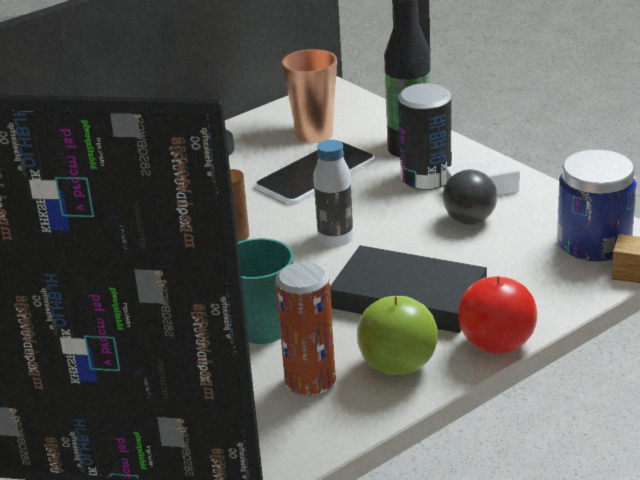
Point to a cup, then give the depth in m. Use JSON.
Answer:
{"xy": [311, 93], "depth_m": 1.809}

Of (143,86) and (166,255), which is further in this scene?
(143,86)

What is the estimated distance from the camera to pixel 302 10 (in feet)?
6.384

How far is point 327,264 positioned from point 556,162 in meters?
1.774

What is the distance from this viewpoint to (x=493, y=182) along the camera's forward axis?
1.635 m

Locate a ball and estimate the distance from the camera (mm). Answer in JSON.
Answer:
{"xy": [470, 196], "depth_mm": 1611}

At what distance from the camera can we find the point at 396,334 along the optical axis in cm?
136.1

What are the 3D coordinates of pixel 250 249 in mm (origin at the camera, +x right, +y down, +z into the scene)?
(-76, 10, 1479)

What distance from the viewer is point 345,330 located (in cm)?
148.1

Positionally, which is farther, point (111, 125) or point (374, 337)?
point (374, 337)

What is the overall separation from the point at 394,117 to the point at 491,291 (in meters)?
0.447

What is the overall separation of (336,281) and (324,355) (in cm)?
17.0

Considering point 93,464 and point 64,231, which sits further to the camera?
point 93,464

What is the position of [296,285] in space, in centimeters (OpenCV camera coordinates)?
(-2.3, 4.4, 132.0)

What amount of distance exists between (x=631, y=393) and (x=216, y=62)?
1088mm

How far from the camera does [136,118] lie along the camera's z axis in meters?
0.946

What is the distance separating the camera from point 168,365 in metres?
1.060

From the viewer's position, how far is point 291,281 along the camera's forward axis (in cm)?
132.6

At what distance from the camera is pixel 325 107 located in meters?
1.830
